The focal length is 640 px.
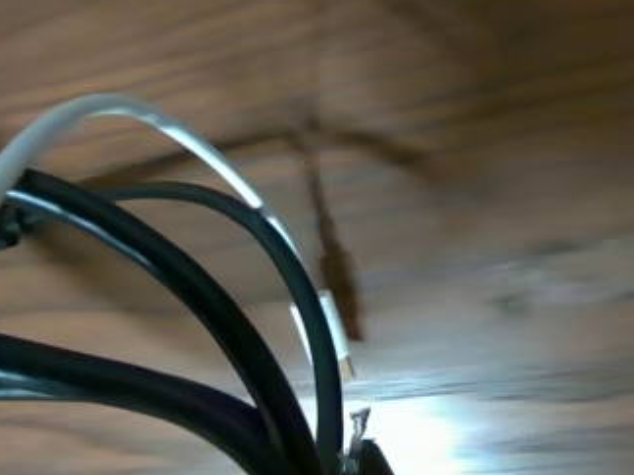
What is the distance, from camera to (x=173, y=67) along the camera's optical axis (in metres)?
0.162

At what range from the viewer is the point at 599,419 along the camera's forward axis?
151 millimetres

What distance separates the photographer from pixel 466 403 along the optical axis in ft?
0.522

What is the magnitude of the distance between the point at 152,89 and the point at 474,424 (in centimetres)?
11.9

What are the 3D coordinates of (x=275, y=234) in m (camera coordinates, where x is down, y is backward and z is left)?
(-0.001, -0.157, 0.010)

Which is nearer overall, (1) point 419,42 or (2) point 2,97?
(1) point 419,42

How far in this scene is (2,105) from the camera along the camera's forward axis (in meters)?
0.177

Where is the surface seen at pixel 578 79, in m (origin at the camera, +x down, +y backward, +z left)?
(-0.034, -0.138, -0.056)

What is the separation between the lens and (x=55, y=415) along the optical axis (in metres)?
0.194

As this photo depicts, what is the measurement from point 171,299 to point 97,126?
50 mm

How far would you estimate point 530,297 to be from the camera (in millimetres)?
150

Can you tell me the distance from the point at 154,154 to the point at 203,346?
54 mm

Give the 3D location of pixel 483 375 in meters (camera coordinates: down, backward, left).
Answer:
(0.034, -0.157, -0.041)

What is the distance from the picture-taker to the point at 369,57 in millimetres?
149

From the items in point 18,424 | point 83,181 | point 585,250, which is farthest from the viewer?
point 18,424

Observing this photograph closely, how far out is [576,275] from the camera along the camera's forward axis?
0.480 ft

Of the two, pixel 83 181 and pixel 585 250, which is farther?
pixel 83 181

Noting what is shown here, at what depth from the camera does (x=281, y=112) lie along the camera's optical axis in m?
0.157

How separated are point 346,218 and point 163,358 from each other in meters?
0.068

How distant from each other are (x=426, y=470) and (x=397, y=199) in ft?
0.237

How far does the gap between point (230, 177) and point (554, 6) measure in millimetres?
83

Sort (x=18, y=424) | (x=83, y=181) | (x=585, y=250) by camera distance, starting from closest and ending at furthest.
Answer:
(x=585, y=250) < (x=83, y=181) < (x=18, y=424)

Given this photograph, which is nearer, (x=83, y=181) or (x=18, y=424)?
(x=83, y=181)
